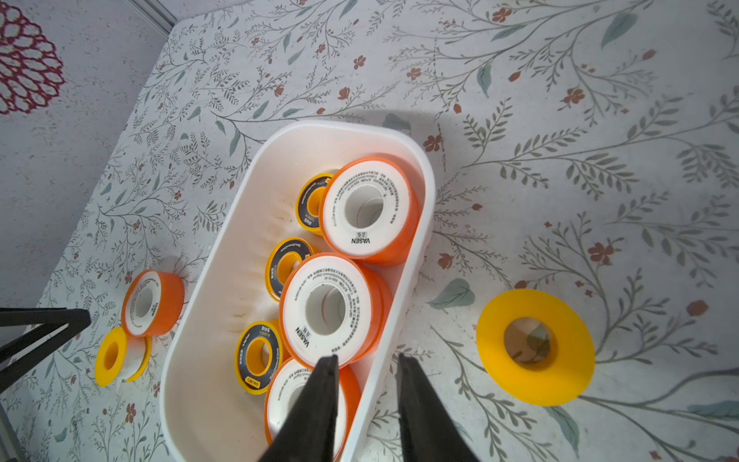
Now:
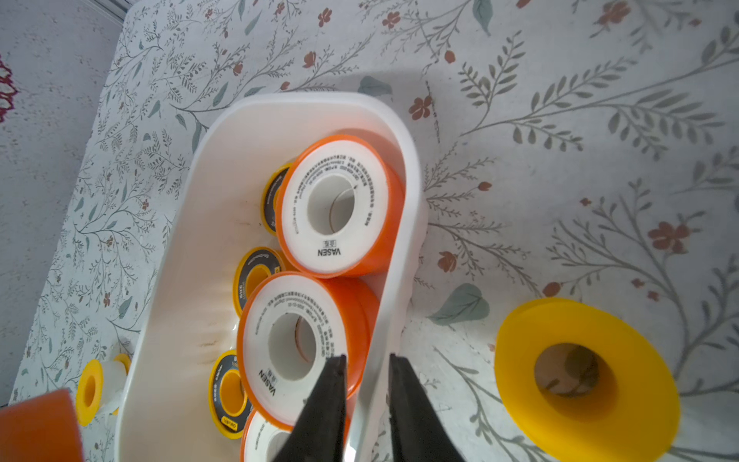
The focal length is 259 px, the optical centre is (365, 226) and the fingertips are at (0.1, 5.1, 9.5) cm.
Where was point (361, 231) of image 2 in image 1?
[387, 227]
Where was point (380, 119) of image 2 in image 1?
[408, 149]
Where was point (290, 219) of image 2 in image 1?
[330, 215]
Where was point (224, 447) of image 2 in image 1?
[244, 404]
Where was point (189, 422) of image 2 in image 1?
[219, 379]
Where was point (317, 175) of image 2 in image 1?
[354, 184]
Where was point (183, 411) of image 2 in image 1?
[214, 372]
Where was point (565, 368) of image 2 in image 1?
[527, 343]
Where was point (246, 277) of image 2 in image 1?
[278, 262]
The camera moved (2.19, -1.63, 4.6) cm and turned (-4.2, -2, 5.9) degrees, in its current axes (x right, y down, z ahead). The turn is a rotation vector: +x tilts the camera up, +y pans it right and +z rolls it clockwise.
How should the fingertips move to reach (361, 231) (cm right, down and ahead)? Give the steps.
Match in image 1: (387, 227)
Lens distortion: small
Without the rotation = (387, 227) rotated by (4.2, 2, -5.9) degrees = (395, 205)
Shift in x = 395 − 361 = 34 px
Pixels from centre = 395 − 365 = 30 px
Depth = (focal length × move right − pixels from centre × move ahead) ÷ shift = (259 × 2.19 − 30 × 4.6) ÷ 34 = (567.21 − 138) ÷ 34 = 429.21 ÷ 34 = 12.6 cm
Right of the camera = (x − centre x) × depth ÷ focal length = (361 − 365) × 12.6 ÷ 259 = -0.2 cm
Down from the camera = (y − centre y) × depth ÷ focal length = (231 − 226) × 12.6 ÷ 259 = 0.2 cm
Offset = (right, down, depth) − fingertips = (-0.2, 0.2, 12.6) − (0.1, 5.1, 9.5) = (-0.3, -4.9, 3.1) cm
Between the fingers? no
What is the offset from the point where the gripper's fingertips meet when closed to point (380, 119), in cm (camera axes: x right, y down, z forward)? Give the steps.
Match in image 1: (408, 149)
Lens distortion: small
Without the rotation = (408, 149) rotated by (4.2, 2, -5.9) degrees = (409, 123)
Shift in x = 409 − 380 = 29 px
Pixels from centre = 409 − 365 = 44 px
Depth = (focal length × move right − pixels from centre × move ahead) ÷ shift = (259 × 2.19 − 44 × 4.6) ÷ 29 = (567.21 − 202.4) ÷ 29 = 364.81 ÷ 29 = 12.6 cm
Right of the camera ≈ 0.7 cm
Down from the camera ≈ -4.8 cm
Offset = (right, down, depth) − fingertips = (0.7, -4.8, 12.6) − (0.1, 5.1, 9.5) = (0.6, -9.9, 3.1) cm
Between the fingers? no
